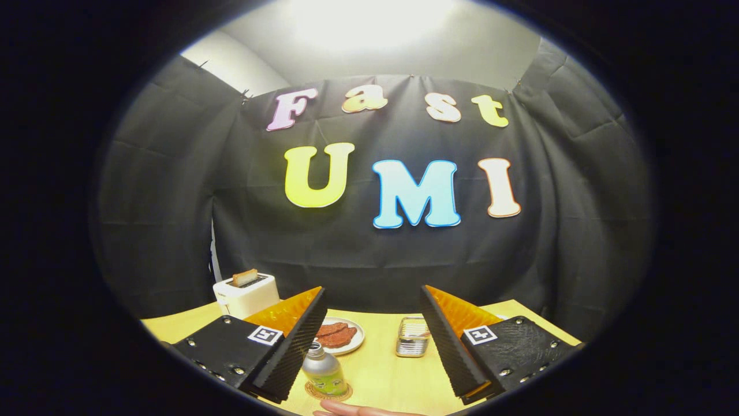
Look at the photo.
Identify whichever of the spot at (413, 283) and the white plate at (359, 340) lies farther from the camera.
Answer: The spot at (413, 283)
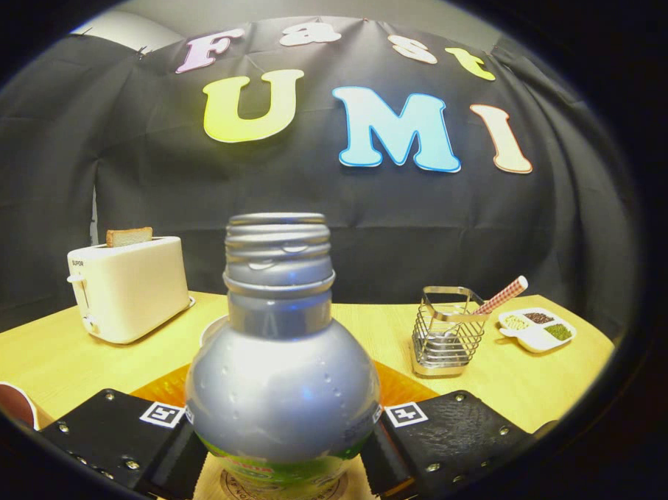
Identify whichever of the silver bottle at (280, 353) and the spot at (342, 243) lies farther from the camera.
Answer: The spot at (342, 243)
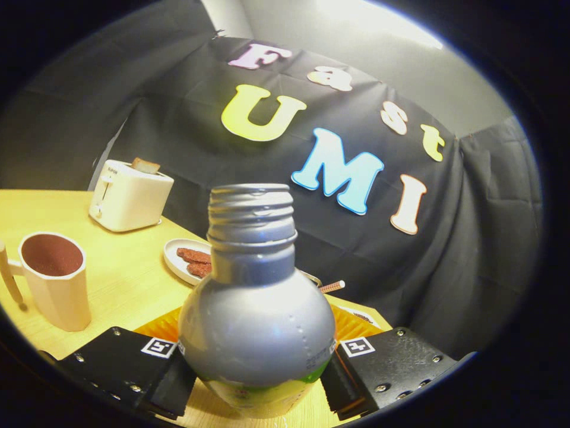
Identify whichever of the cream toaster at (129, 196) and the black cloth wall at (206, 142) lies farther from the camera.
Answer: The black cloth wall
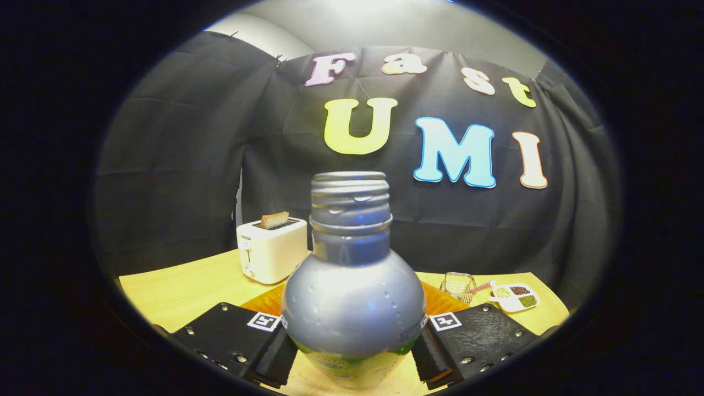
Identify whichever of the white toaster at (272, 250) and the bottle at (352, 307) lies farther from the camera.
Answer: The white toaster
